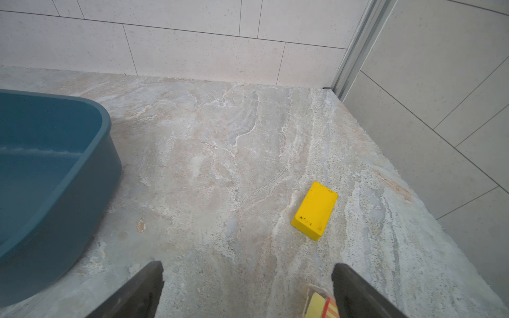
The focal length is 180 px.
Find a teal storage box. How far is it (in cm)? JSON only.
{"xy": [90, 176], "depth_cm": 14.2}
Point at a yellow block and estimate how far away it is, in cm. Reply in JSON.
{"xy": [315, 210], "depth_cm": 19.3}
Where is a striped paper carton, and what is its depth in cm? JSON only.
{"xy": [319, 305], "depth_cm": 13.5}
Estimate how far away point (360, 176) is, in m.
0.256
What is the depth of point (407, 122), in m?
0.288
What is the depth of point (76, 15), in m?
0.303
